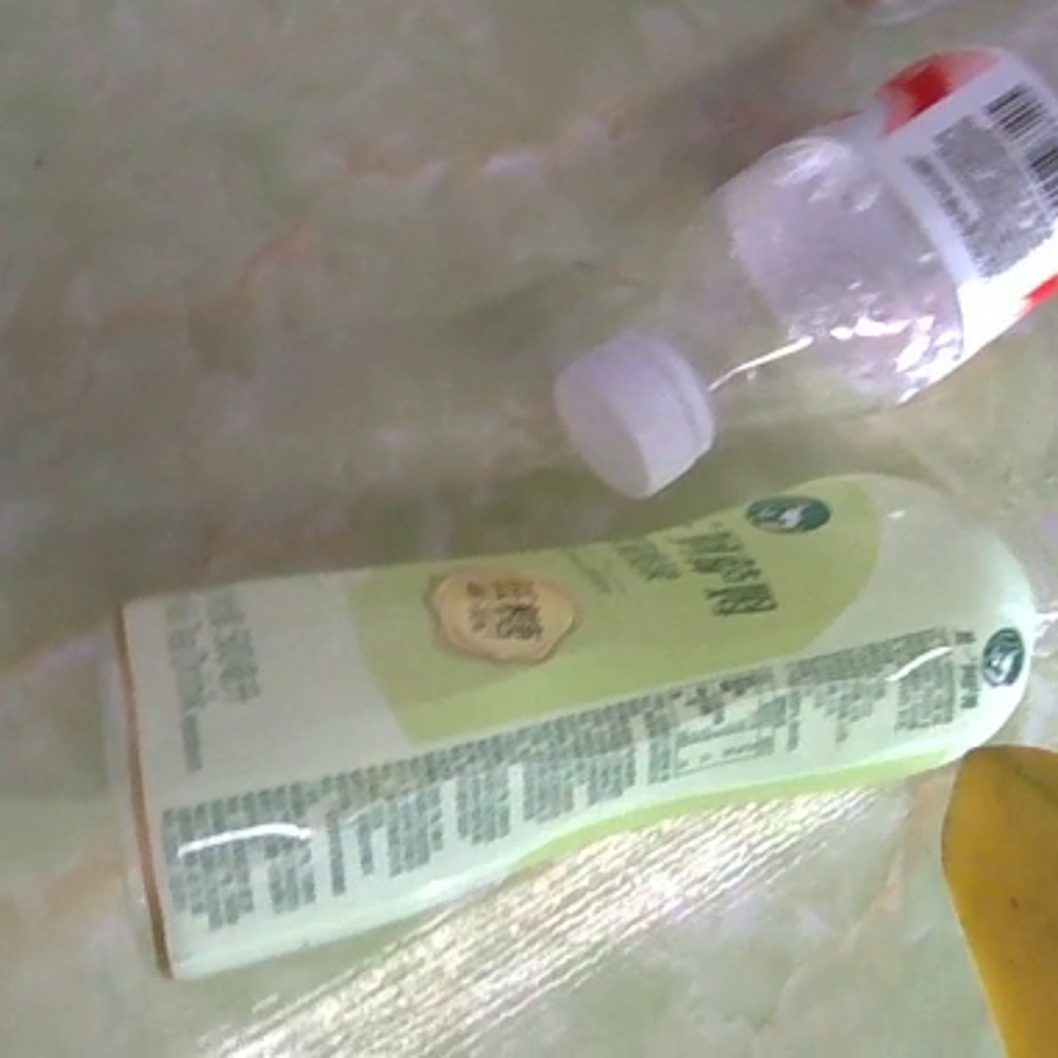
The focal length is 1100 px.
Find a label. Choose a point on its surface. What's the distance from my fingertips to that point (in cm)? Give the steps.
Where the fingertips would meet: pixel (443, 731), depth ~ 9.5 cm
Label: pixel (1001, 181), depth ~ 22.6 cm
Forward = object depth - fingertip depth = 22.6 - 9.5 = 13.1 cm
Right of the fingertips ~ 11.8 cm
Down from the fingertips ~ -7.3 cm
Straight-line distance = sqrt(forward**2 + right**2 + down**2) = sqrt(13.1**2 + 11.8**2 + (-7.3)**2) = 19.1 cm
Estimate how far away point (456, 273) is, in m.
0.260
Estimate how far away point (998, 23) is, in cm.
24.4
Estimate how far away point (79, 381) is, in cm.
23.5
